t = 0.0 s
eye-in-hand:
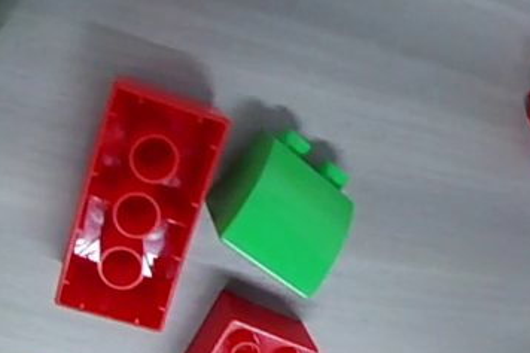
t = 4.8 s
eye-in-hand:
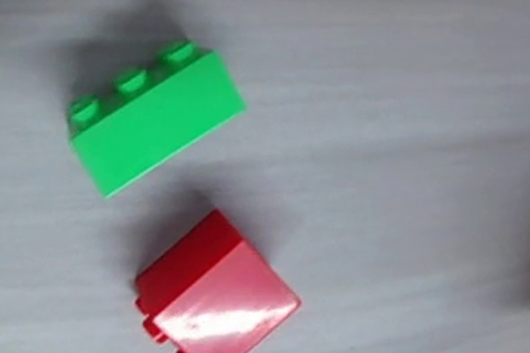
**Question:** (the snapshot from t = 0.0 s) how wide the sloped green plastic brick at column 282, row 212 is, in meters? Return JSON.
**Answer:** {"answer_m": 0.038}

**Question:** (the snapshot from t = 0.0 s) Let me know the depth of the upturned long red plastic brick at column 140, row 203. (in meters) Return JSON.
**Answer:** {"answer_m": 0.162}

